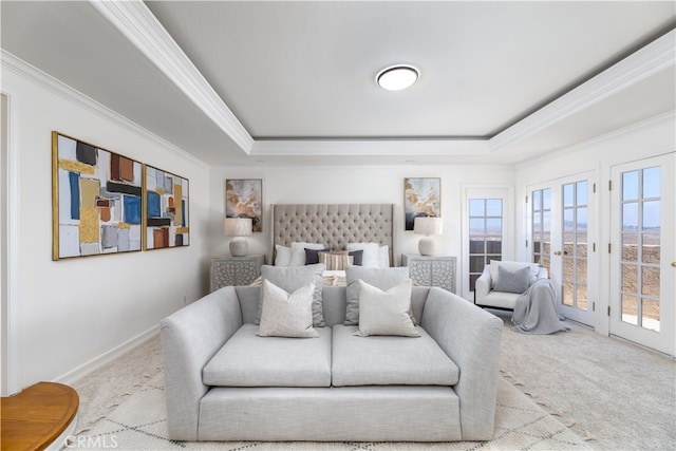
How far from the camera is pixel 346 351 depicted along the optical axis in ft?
6.42

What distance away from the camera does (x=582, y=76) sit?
2633 millimetres

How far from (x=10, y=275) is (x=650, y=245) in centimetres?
532

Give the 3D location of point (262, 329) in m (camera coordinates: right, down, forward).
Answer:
(-0.54, 0.74, 2.22)

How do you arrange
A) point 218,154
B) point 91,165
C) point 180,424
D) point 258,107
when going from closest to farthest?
point 180,424 → point 91,165 → point 258,107 → point 218,154

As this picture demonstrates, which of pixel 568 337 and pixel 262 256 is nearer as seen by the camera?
pixel 568 337

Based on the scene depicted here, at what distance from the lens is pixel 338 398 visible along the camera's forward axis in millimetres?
1721

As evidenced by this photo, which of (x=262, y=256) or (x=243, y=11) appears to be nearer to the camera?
(x=243, y=11)

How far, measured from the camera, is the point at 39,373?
2.18m

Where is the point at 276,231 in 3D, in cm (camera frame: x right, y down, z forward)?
(-99, 10, 498)

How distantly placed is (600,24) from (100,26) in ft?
9.54

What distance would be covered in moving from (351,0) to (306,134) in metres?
2.53

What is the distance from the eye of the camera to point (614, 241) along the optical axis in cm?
345

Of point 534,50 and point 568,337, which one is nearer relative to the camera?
point 534,50

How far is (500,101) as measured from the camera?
10.3 feet

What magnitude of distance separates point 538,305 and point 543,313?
3.9 inches

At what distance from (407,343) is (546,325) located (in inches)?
97.9

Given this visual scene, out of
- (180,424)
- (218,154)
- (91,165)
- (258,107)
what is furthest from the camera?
(218,154)

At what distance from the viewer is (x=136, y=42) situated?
70.3 inches

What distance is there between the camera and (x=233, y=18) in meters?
1.89

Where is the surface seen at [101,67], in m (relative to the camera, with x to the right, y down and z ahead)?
(-1.54, -1.03, 2.04)

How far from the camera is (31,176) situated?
2125 millimetres

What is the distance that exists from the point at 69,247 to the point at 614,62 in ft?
14.6
